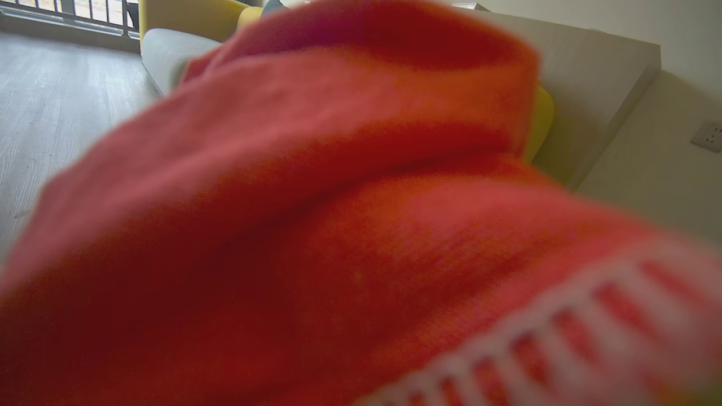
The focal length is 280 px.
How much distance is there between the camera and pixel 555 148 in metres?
0.734

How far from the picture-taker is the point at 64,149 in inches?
34.26

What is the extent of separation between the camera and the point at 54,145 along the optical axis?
86.9 cm

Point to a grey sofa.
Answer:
(170, 54)

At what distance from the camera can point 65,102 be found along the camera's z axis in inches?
44.25

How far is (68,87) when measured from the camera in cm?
124.5

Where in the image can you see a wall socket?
(708, 135)
